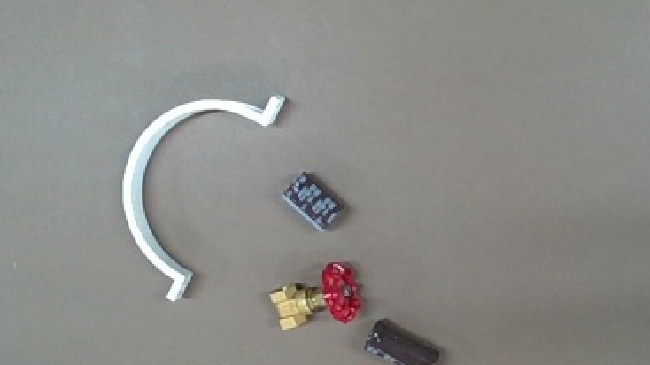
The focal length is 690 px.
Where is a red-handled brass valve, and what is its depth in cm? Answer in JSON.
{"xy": [337, 295], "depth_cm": 56.6}
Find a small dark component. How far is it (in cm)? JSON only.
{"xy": [388, 341], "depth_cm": 59.4}
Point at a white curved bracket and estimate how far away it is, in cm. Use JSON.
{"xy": [179, 277], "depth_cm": 59.1}
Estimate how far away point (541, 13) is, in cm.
57.2
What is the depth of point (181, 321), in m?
0.621
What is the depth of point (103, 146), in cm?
60.2
